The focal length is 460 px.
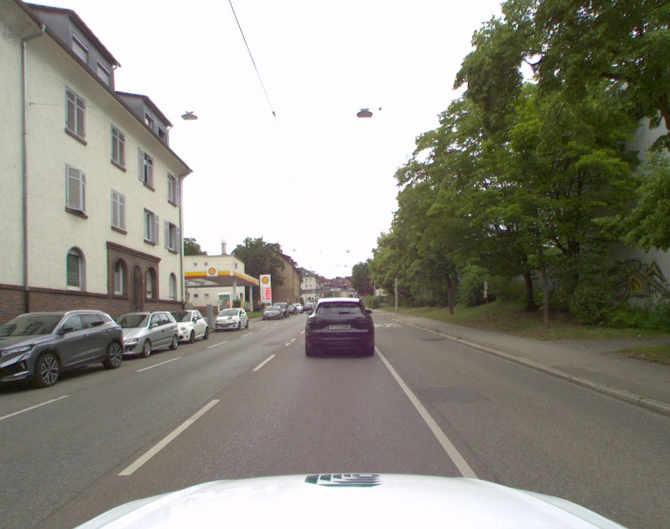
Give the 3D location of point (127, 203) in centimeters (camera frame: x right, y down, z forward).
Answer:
(-1041, -296, 2324)

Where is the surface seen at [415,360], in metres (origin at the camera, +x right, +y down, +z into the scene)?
(2.06, 2.44, 11.45)

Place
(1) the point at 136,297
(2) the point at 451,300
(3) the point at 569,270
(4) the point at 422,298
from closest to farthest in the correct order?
(3) the point at 569,270, (1) the point at 136,297, (2) the point at 451,300, (4) the point at 422,298

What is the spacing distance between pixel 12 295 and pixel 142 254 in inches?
382

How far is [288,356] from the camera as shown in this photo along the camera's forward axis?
12585 millimetres

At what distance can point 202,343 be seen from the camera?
780 inches

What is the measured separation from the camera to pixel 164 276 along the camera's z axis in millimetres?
27513

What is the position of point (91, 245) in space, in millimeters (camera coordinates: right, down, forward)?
(-10405, -760, 19645)

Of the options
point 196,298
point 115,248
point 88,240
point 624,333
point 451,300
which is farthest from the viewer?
point 196,298

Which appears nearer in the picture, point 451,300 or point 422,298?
point 451,300

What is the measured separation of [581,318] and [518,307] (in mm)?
7333

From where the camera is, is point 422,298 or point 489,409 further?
point 422,298

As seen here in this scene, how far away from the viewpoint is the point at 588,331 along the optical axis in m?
15.3

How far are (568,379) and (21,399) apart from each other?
33.1 ft

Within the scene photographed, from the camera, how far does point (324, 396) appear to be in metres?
7.18

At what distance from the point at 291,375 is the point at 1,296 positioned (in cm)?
1064

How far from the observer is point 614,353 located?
1047cm

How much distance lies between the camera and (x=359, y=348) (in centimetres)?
1225

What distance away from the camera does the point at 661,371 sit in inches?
314

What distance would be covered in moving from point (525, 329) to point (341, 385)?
11.2 metres

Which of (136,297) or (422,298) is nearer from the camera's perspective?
(136,297)

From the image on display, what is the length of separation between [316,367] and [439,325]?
15416 mm

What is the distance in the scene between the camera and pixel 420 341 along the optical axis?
1702 cm
